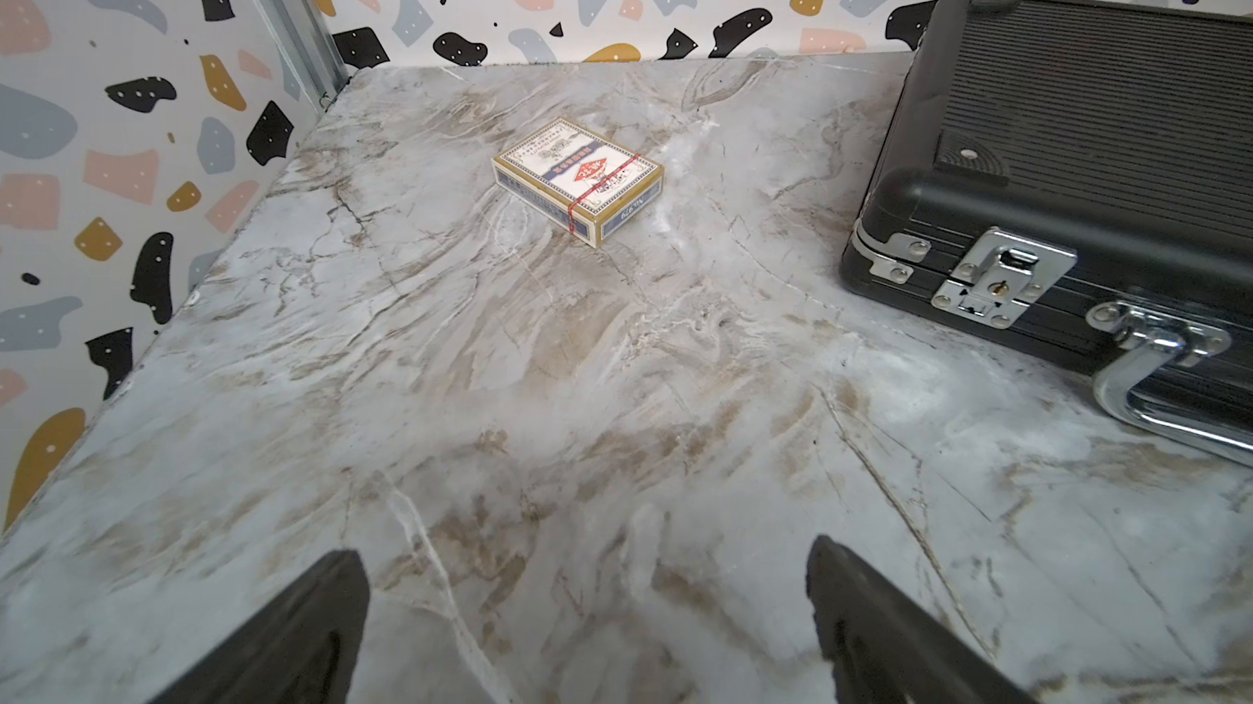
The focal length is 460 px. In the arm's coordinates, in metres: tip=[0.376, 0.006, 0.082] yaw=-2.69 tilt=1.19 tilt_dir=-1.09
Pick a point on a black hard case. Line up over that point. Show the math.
Black hard case: at (1078, 165)
Where the gripper would land: (600, 629)
Offset right in the picture ≈ 0.183 m
Offset up in the picture ≈ 0.125 m
Picture right, in the arm's axes = (cos(yaw), sin(yaw)) = (cos(-2.69), sin(-2.69)) = (-0.900, -0.436)
Picture up, in the arm's axes = (-sin(yaw), cos(yaw)) = (0.436, -0.900)
Move = offset right × picture right + offset up × picture up = 0.183 × (-0.900, -0.436) + 0.125 × (0.436, -0.900) = (-0.110, -0.192) m
New position = tip + move = (0.376, 0.006) + (-0.110, -0.192) = (0.266, -0.186) m
Distance to move = √((-0.110)² + (-0.192)²) = 0.221 m
Already lined up (within 0.02 m)? 0.221 ≥ 0.02, so no
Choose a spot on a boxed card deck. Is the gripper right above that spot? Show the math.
Boxed card deck: at (579, 179)
Where the gripper would land: (600, 629)
Offset right in the picture ≈ -0.007 m
Offset up in the picture ≈ 0.194 m
Picture right, in the arm's axes = (cos(yaw), sin(yaw)) = (cos(-2.69), sin(-2.69)) = (-0.900, -0.436)
Picture up, in the arm's axes = (-sin(yaw), cos(yaw)) = (0.436, -0.900)
Move = offset right × picture right + offset up × picture up = -0.007 × (-0.900, -0.436) + 0.194 × (0.436, -0.900) = (0.091, -0.172) m
New position = tip + move = (0.376, 0.006) + (0.091, -0.172) = (0.467, -0.166) m
Distance to move = √(0.091² + (-0.172)²) = 0.195 m
Lined up (within 0.02 m)? 0.195 ≥ 0.02, so no
